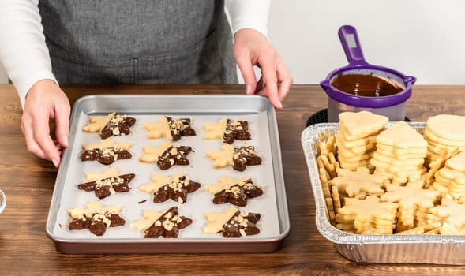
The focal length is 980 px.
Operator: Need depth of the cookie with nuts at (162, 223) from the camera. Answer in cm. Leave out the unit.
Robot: 135.5
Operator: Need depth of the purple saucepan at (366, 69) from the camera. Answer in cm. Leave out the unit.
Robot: 153.9
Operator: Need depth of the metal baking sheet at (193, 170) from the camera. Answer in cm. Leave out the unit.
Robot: 149.7
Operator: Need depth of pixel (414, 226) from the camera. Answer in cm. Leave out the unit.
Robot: 129.9
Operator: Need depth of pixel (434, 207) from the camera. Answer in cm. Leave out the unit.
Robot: 130.2
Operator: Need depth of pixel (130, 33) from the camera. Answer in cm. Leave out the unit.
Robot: 173.5
